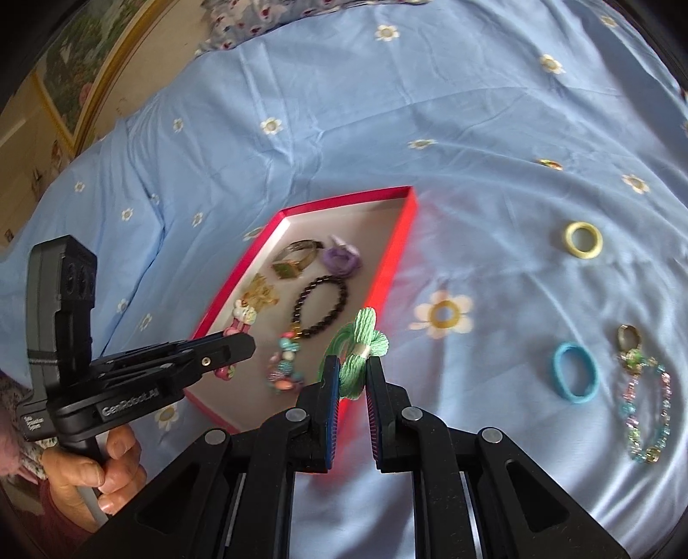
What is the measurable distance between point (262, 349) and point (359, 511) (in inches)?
6.92

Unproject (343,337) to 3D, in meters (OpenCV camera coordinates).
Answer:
(-0.003, 0.021, 0.129)

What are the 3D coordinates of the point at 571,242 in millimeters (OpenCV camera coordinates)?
(191, -45, 165)

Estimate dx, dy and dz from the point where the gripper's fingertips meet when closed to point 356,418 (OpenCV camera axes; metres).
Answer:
(0.003, 0.046, 0.034)

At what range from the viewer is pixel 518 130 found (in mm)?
286

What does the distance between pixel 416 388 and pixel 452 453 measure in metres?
0.109

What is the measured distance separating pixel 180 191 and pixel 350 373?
2.635 ft

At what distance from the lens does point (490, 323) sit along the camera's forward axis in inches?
6.70

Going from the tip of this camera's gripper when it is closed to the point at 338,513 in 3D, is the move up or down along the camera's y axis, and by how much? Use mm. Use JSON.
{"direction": "down", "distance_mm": 98}

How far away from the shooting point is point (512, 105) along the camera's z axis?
29.3 cm

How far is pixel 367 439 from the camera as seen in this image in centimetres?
14.9

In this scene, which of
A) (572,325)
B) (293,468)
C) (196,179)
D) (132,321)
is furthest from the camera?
(196,179)

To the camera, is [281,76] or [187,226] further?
[187,226]

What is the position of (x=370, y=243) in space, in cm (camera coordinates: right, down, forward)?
(2.2, -5.5, 27.7)

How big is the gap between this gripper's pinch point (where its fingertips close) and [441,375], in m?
0.069

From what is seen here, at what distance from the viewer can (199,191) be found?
0.604m

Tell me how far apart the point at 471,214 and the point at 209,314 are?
31.9cm

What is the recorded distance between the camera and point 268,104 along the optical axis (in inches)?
17.78

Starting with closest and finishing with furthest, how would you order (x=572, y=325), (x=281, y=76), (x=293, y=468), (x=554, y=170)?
1. (x=293, y=468)
2. (x=572, y=325)
3. (x=554, y=170)
4. (x=281, y=76)

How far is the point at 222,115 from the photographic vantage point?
1.542ft

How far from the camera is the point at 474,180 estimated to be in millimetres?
258

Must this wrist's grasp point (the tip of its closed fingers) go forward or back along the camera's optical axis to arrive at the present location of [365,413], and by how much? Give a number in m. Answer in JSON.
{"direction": "forward", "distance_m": 0.034}

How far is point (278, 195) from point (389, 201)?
29.1cm

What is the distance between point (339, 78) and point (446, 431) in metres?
0.590

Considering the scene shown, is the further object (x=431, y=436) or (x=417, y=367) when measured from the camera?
(x=417, y=367)

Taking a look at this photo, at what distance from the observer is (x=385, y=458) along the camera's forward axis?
62 millimetres
